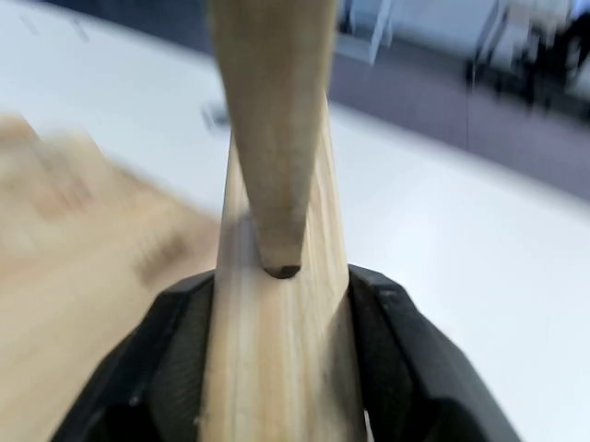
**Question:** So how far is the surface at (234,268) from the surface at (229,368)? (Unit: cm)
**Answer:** 2.8

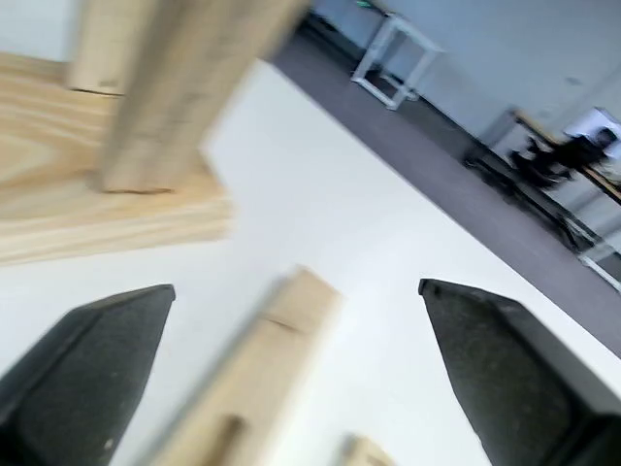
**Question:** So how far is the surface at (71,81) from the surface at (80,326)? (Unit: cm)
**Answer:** 23.5

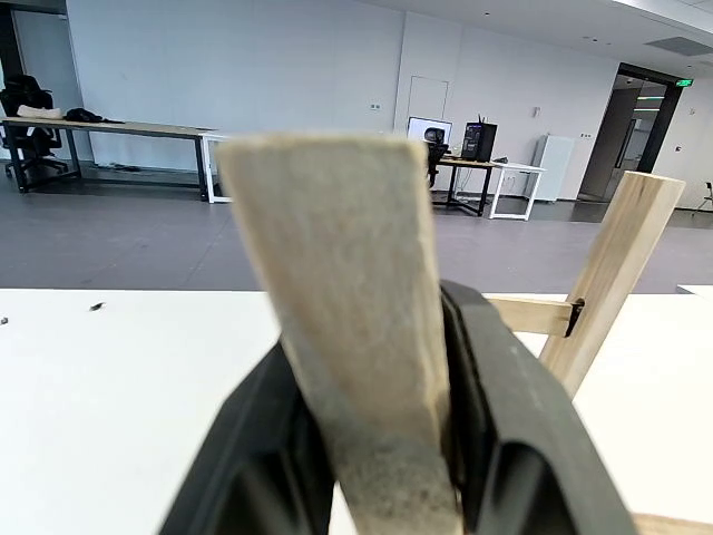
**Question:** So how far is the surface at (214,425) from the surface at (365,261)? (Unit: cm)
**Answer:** 3.9

